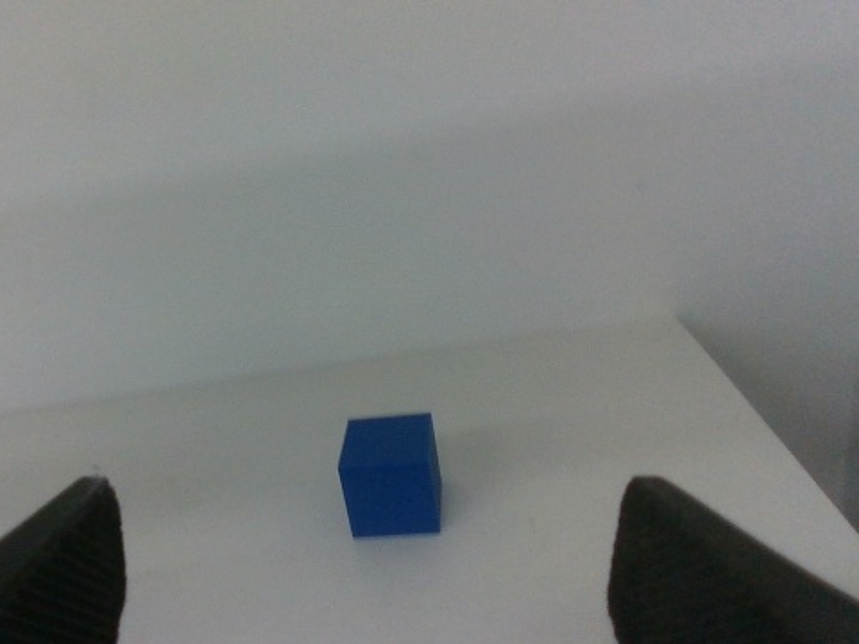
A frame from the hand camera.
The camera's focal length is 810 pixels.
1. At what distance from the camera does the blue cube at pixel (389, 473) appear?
about 0.431 metres
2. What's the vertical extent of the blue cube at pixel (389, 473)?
about 0.051 metres
